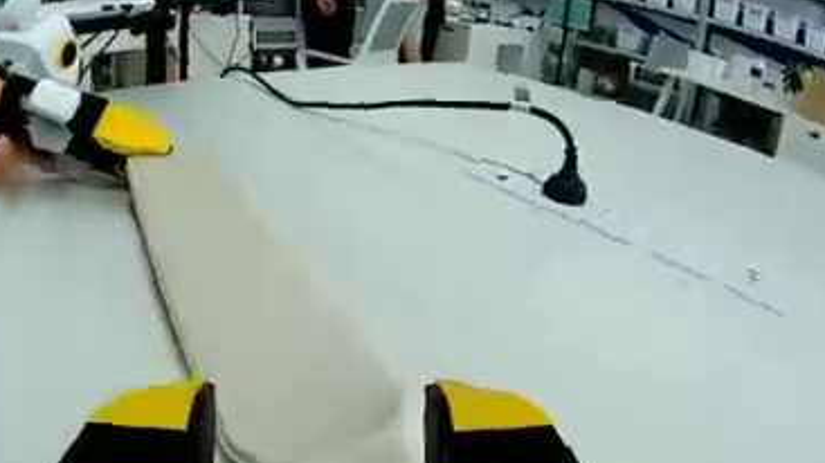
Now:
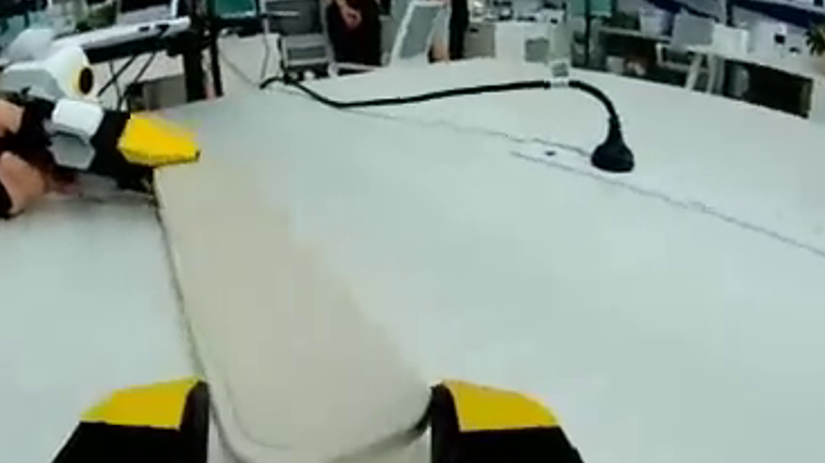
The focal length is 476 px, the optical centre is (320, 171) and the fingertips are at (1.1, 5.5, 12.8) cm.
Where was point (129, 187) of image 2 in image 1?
[101, 170]
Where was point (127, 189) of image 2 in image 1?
[98, 171]
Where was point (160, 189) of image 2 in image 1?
[134, 180]
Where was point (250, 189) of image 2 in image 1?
[219, 187]
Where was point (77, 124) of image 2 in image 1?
[55, 109]
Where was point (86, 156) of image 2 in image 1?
[62, 140]
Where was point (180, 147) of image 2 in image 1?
[155, 140]
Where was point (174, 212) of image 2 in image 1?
[149, 204]
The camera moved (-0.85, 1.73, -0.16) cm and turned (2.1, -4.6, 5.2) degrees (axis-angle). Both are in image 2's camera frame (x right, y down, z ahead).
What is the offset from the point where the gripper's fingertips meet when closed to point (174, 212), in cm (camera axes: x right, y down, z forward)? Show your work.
In image 1: (149, 204)
Lens distortion: too large to triangulate
Depth by eye ≈ 21.7 cm
Right of the camera ≈ -6.9 cm
Down from the camera ≈ 1.9 cm
From the fingertips = (right, down, depth) − fingertips = (-6.9, 1.9, 21.7) − (1.1, 5.5, 12.8) = (-8.0, -3.6, 8.9) cm
Would closing now pinch that exact spot? no
